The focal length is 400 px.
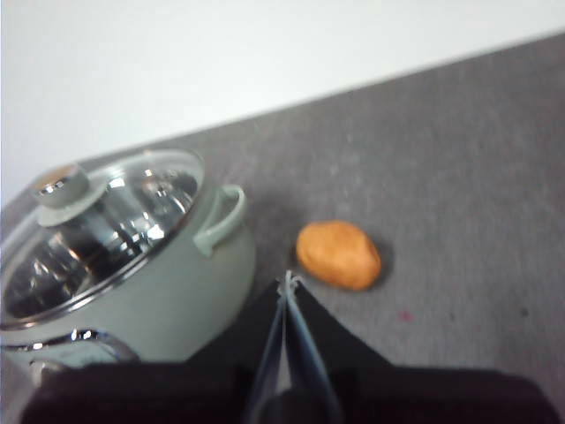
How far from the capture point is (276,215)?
0.527 metres

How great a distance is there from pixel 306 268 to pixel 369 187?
166mm

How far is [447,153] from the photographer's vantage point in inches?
19.42

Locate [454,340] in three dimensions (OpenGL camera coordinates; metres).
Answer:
(0.129, -0.102, -0.313)

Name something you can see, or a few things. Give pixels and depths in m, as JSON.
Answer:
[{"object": "potato", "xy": [340, 254], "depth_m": 0.358}]

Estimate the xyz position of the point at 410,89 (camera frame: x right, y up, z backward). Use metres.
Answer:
(0.200, 0.201, -0.663)

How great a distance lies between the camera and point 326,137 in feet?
2.105

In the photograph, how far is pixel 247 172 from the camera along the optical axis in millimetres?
647

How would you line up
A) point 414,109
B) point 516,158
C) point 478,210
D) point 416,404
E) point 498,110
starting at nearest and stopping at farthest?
point 416,404
point 478,210
point 516,158
point 498,110
point 414,109

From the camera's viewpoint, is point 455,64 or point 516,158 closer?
point 516,158

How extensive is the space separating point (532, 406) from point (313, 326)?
5.0 cm

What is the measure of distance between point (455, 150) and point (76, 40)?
2.452ft

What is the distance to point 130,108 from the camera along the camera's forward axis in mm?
877

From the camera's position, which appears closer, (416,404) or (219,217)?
(416,404)

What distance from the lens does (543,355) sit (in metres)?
0.280

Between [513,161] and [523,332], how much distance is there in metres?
0.215

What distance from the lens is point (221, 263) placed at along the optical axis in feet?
1.175

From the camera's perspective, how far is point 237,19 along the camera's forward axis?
708 mm
